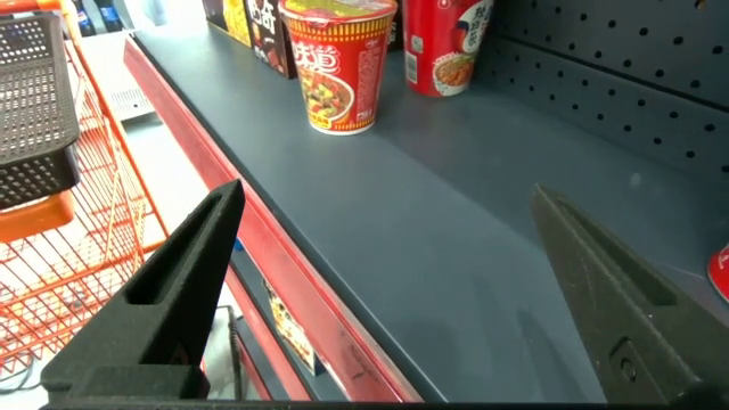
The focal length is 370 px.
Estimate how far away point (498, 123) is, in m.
0.380
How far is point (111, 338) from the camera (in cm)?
6.9
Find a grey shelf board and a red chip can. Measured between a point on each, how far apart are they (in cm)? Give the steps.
Grey shelf board: at (395, 199), depth ≈ 30.7 cm
Red chip can: at (444, 23), depth ≈ 36.8 cm
Difference across the image ≈ 18.5 cm
Depth difference = 36.8 − 30.7 = 6.1 cm
Total distance = √(difference across the image² + depth difference²) = √(18.5² + 6.1²) = 19.5 cm
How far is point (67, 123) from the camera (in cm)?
45.3
